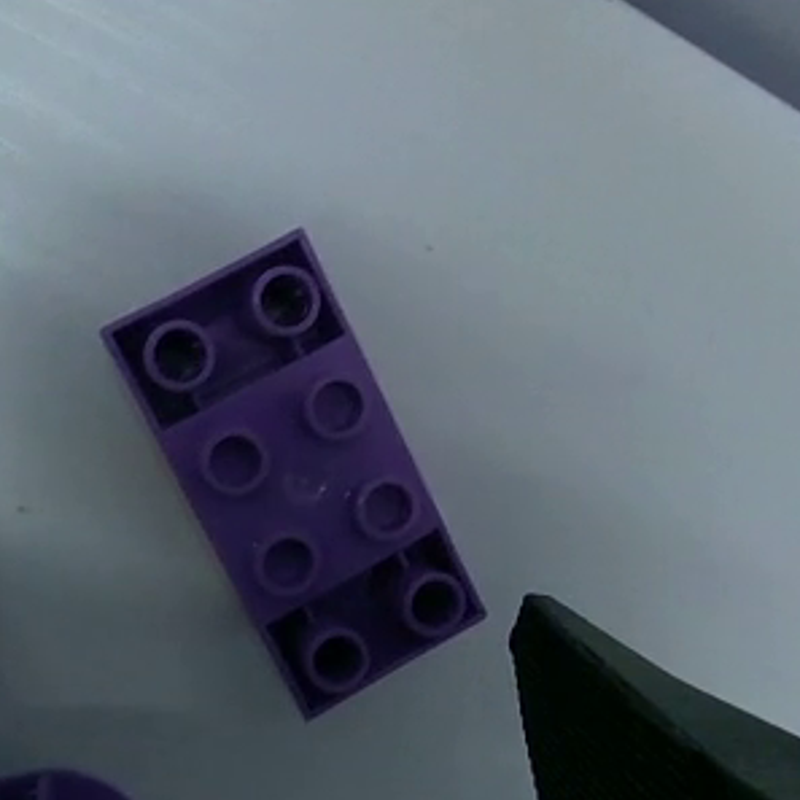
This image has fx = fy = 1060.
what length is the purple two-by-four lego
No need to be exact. 6 cm
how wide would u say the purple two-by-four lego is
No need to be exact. 3 cm
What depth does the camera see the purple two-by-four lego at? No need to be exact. 14 cm
